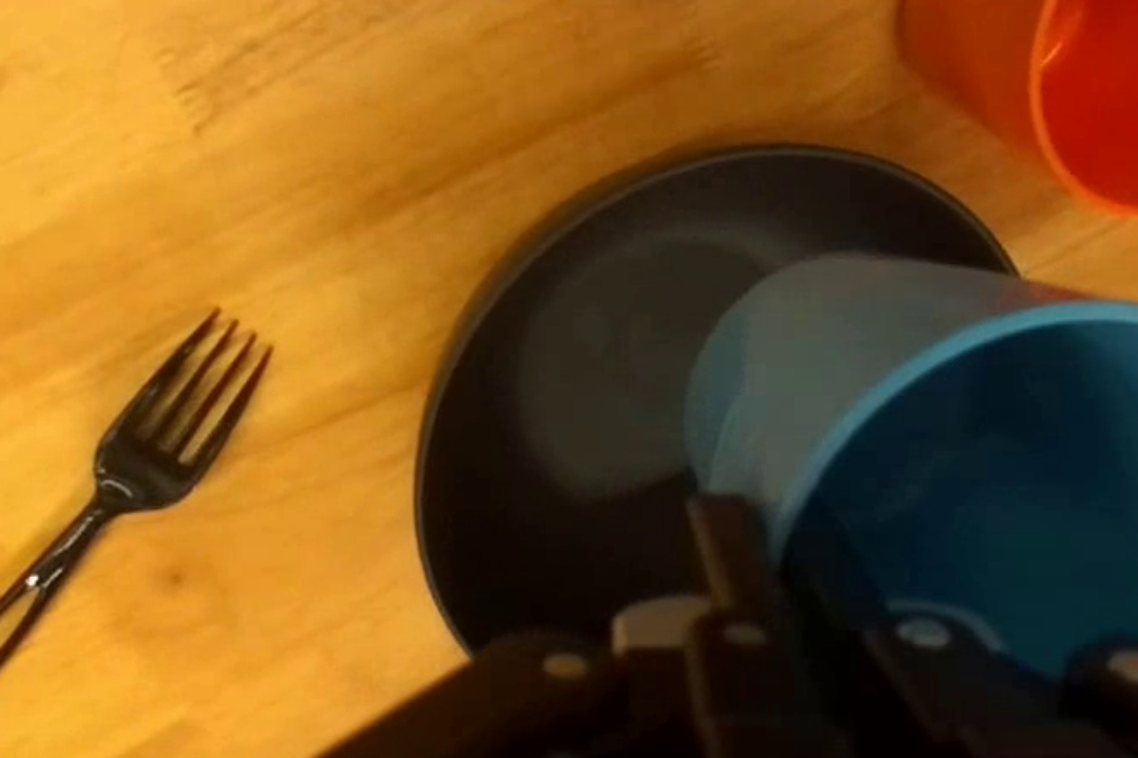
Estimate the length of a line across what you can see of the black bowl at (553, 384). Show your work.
Real size ~ 15.3 cm
Edge pixels: (430, 590), (869, 156)
Size in pixels = sqrt((869 - 430)**2 + (590 - 156)**2) = 617 px
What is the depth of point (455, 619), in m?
0.335
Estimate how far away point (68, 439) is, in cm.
35.8
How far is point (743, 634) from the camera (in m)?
0.127
